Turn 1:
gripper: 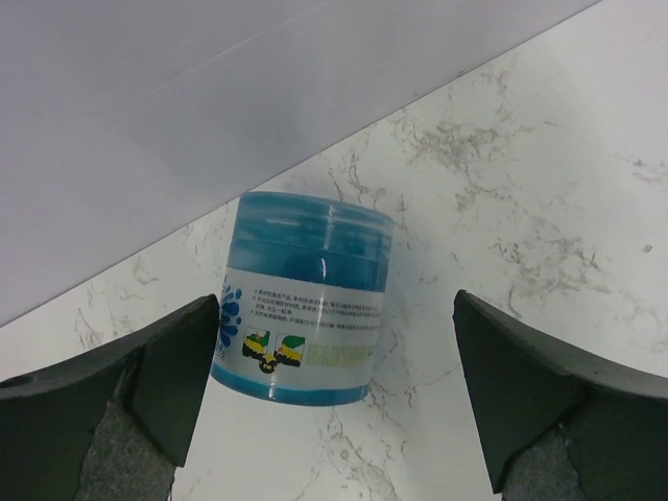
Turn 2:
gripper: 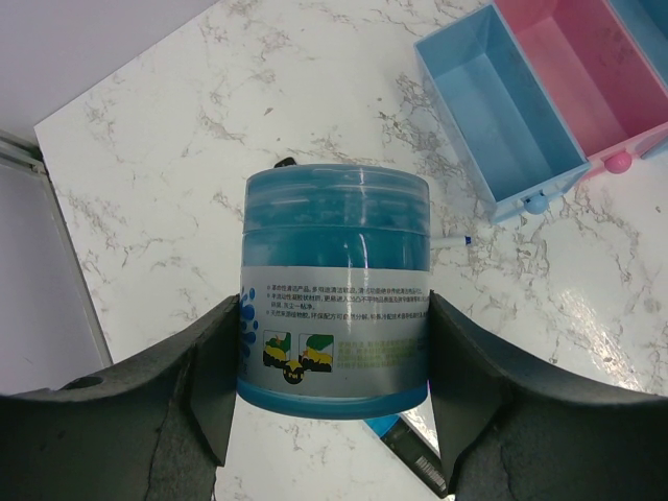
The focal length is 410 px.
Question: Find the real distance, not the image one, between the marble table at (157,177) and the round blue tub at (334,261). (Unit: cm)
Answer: 43.9 cm

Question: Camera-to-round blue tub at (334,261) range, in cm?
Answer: 11.1 cm

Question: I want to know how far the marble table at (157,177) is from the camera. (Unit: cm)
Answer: 48.3 cm

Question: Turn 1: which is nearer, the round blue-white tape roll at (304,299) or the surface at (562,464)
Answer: The surface at (562,464)

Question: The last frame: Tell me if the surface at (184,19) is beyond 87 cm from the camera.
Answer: No

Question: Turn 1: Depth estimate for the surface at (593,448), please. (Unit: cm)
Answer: 6.7 cm

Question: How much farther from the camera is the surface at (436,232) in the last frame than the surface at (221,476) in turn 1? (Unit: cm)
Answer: 19.4 cm

